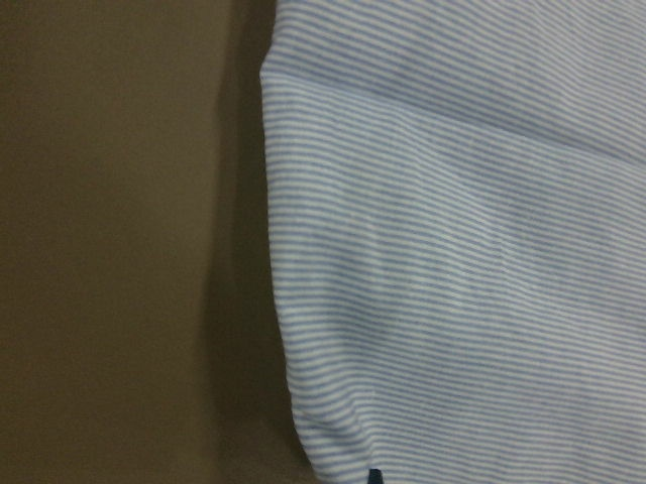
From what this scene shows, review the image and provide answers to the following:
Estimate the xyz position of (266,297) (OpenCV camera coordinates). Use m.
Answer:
(-0.018, 0.017, 0.148)

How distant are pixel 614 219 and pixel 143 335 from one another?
0.18 m

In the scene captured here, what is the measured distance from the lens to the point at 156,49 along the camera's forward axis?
13.7 cm

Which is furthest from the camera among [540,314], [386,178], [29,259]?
[540,314]

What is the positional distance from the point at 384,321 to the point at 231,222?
0.06 meters

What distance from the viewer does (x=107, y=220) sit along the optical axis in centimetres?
13.4

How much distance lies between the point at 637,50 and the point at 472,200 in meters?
0.10

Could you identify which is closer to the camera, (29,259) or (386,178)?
(29,259)

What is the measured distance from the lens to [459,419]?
0.533ft

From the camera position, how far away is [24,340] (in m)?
0.13

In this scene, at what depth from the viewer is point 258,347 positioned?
147 millimetres

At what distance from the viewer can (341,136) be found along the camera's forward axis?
0.469 ft

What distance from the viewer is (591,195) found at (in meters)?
0.18

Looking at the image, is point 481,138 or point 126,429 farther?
point 481,138

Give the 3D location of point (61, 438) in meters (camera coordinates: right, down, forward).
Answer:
(-0.074, 0.054, 0.131)

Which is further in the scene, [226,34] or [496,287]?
[496,287]

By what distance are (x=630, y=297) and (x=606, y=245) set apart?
0.080 ft

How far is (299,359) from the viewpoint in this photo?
13.7 centimetres

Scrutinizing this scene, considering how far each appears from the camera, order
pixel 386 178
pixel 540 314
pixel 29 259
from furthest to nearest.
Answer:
pixel 540 314
pixel 386 178
pixel 29 259

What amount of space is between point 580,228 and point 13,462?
20.1cm

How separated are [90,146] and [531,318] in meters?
0.15

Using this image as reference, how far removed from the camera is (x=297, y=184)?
136 mm

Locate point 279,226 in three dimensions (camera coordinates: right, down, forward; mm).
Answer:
(-13, -5, 135)
